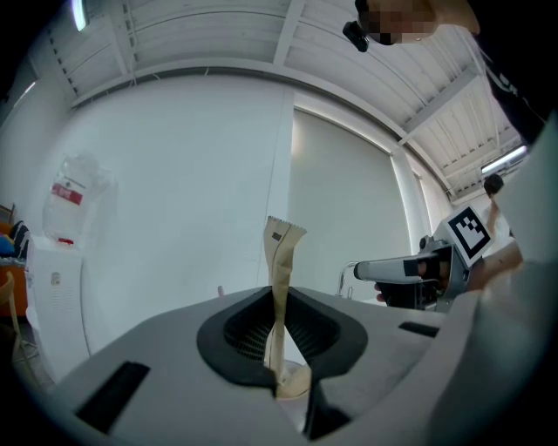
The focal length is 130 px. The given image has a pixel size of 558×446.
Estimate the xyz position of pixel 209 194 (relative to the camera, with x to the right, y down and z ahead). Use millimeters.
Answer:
(-321, -130, 561)

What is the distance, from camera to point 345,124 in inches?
50.76

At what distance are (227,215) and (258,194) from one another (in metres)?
0.178

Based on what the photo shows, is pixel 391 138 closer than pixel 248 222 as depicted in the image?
No

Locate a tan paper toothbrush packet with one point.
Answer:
(282, 280)

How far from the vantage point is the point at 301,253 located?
0.768m

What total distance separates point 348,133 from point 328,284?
1.661 metres

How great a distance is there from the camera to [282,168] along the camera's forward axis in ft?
2.307

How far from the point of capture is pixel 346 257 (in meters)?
0.849

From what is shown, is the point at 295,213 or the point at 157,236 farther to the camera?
the point at 295,213

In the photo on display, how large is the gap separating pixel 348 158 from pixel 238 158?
1087mm

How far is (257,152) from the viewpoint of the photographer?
2.275 feet

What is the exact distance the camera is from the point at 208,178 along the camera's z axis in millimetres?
582

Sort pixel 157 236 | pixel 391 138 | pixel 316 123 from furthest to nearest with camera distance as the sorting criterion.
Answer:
pixel 391 138, pixel 316 123, pixel 157 236

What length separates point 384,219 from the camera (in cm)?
107.1

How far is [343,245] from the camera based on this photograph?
2.842 feet

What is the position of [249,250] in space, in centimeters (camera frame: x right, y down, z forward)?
(-12.3, 11.8, 53.9)

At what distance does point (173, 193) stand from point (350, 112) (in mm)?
1938
